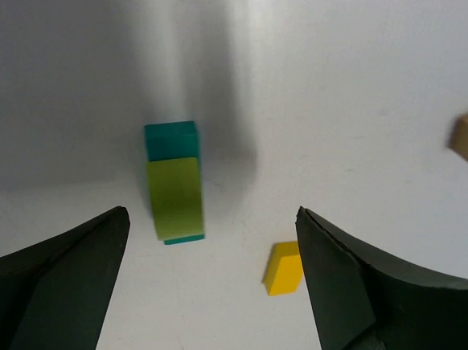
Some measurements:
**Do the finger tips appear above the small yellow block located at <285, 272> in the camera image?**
Yes.

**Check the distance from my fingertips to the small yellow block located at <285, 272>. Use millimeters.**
About 115 millimeters.

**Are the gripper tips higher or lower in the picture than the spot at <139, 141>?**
Lower.

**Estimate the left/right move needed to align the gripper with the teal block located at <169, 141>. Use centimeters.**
2.0 centimeters to the left.

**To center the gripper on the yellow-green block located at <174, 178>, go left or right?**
Left.

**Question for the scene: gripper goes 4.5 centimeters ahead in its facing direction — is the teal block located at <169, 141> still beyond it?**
No.

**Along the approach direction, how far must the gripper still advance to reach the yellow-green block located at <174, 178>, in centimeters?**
About 1.2 centimeters.

